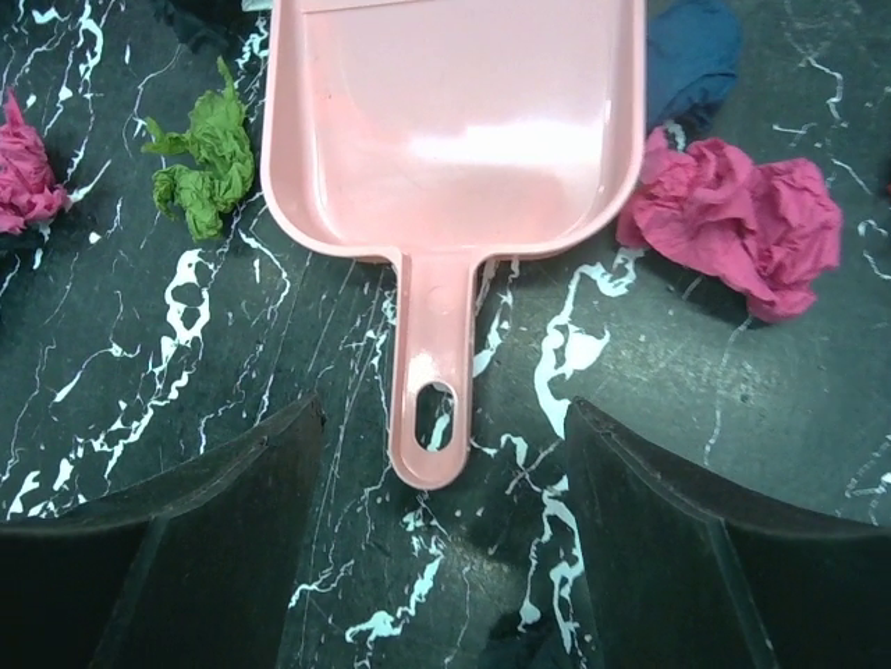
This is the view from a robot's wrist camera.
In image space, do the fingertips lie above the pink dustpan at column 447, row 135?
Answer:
no
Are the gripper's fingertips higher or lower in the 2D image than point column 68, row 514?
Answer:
higher
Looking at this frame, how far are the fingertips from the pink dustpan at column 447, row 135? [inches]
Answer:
5.0 inches
